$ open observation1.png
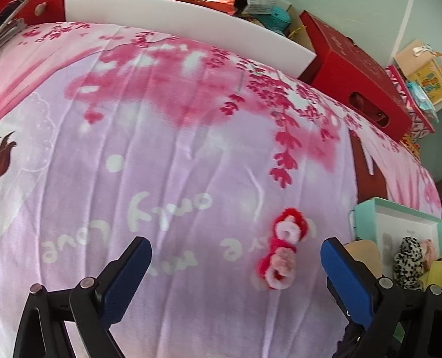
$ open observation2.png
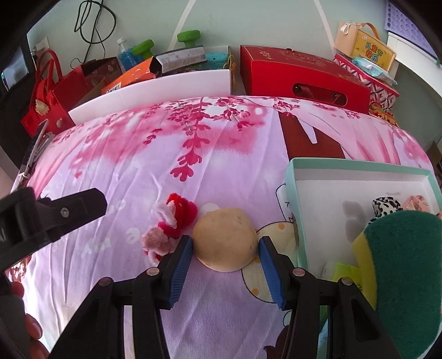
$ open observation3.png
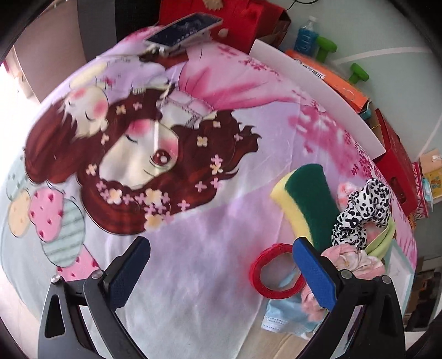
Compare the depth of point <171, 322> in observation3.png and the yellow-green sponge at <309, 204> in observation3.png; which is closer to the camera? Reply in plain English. That would be point <171, 322> in observation3.png.
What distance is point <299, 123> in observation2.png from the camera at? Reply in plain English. Somewhere near 200 millimetres.
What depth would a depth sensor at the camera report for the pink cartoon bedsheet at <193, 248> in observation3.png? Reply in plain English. About 141 millimetres from the camera.
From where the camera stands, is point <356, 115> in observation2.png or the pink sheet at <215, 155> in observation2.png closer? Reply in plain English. Going with the pink sheet at <215, 155> in observation2.png.
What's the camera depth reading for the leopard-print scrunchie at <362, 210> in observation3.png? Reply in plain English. The leopard-print scrunchie at <362, 210> in observation3.png sits about 117 millimetres away.
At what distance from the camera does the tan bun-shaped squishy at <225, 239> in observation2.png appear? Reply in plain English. Roughly 112 millimetres.
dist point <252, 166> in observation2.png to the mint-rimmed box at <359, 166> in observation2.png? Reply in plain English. Roughly 116 millimetres.
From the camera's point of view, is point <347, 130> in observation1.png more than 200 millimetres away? yep
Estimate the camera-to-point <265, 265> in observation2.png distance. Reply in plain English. The depth is 99 millimetres.
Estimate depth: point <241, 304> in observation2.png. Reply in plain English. Close to 102 millimetres.
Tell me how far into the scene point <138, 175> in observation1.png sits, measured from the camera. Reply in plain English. Roughly 138 millimetres.
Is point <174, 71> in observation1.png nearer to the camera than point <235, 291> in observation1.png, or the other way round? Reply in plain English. It's point <235, 291> in observation1.png.
